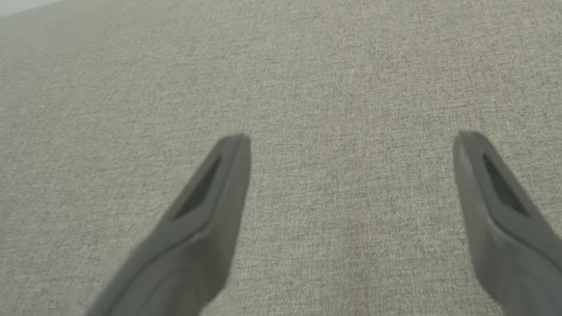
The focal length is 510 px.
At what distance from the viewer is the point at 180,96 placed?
29.1cm

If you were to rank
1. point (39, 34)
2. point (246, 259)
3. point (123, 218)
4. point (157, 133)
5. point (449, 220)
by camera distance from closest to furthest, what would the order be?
point (449, 220) < point (246, 259) < point (123, 218) < point (157, 133) < point (39, 34)

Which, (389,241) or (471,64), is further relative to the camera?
(471,64)

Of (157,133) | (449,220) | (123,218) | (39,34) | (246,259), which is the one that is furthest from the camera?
(39,34)

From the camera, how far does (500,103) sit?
0.682ft

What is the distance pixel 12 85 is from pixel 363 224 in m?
0.29

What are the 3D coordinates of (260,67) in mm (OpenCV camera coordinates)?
(-11, -51, 285)

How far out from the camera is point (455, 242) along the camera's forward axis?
0.18m

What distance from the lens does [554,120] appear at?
192 mm

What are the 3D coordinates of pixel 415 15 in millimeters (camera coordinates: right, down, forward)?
(75, -81, 272)

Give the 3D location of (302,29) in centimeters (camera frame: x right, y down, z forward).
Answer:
(1.3, -7.7, 30.1)

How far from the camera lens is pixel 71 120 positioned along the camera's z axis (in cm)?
31.3

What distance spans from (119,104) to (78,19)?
17.1 cm

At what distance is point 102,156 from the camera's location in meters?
0.28

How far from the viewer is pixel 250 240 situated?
21.0 cm

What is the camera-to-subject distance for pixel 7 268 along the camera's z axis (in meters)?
0.25

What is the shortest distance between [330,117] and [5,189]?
0.18m

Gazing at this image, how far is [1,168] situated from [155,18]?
0.15 metres

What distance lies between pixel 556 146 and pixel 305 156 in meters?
0.11

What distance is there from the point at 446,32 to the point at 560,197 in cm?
11.6

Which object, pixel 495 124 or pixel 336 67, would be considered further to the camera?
pixel 336 67

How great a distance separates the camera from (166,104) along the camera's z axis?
29.2 cm

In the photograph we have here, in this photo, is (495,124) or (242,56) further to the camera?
(242,56)
